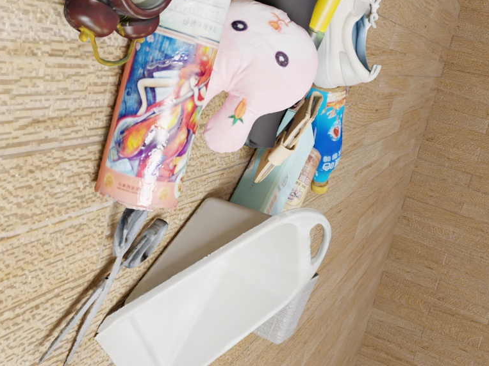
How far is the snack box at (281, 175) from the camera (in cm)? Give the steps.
Endpoints: (309, 125), (266, 214)
Real size: about 13.6 cm
Apparent size = sqrt((309 - 266)^2 + (214 - 125)^2) = 99 px
Focal length: about 590 px
Distance from the camera = focal length * real size / apparent size = 590 * 13.6 / 99 = 81.1 cm
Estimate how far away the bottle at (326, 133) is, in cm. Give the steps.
Endpoints: (326, 89), (324, 193)
Real size: about 16.9 cm
Apparent size = sqrt((326 - 324)^2 + (193 - 89)^2) = 104 px
Distance from the camera = focal length * real size / apparent size = 590 * 16.9 / 104 = 95.9 cm
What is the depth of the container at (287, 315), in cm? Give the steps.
Endpoints: (254, 333), (318, 275)
Real size: about 14.1 cm
Apparent size = sqrt((318 - 254)^2 + (333 - 275)^2) = 86 px
Distance from the camera = focal length * real size / apparent size = 590 * 14.1 / 86 = 96.7 cm
